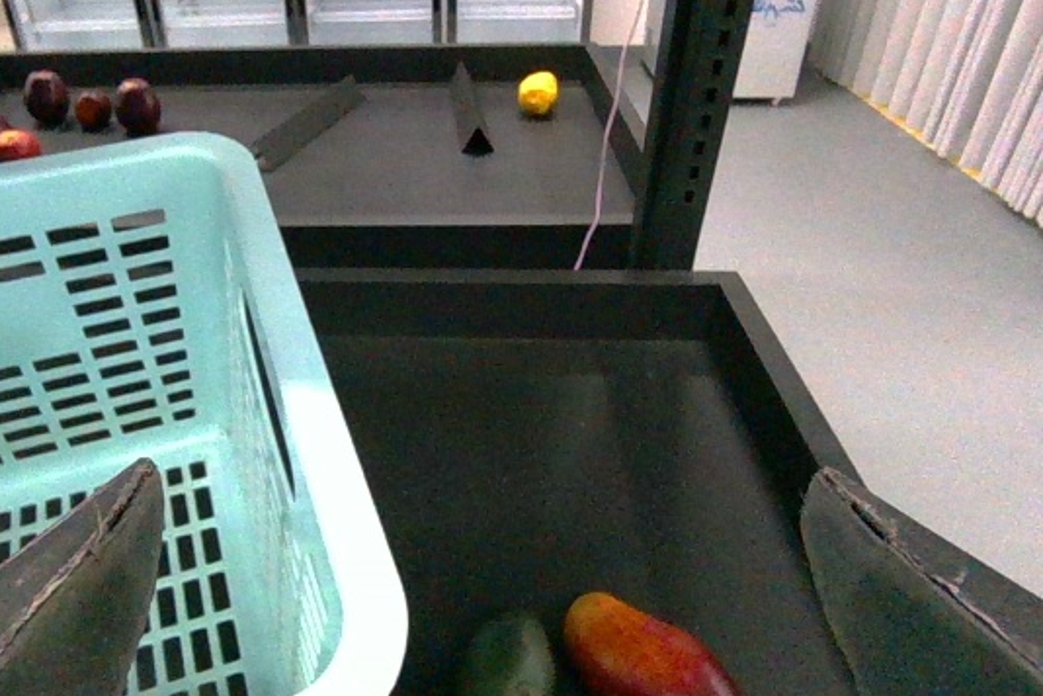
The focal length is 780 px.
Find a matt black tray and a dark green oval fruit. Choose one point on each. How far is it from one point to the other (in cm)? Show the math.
Matt black tray: at (575, 429), depth: about 71.7 cm
Dark green oval fruit: at (506, 691), depth: about 45.9 cm
Difference across the image: about 15.0 cm
Depth difference = 71.7 - 45.9 = 25.8 cm
Total distance = sqrt(difference across the image^2 + depth difference^2) = sqrt(15.0^2 + 25.8^2) = 29.8 cm
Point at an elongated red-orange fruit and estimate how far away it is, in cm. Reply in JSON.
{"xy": [653, 671], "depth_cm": 46.4}
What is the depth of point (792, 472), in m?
0.615
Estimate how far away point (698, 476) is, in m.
0.665
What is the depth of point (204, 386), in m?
0.455
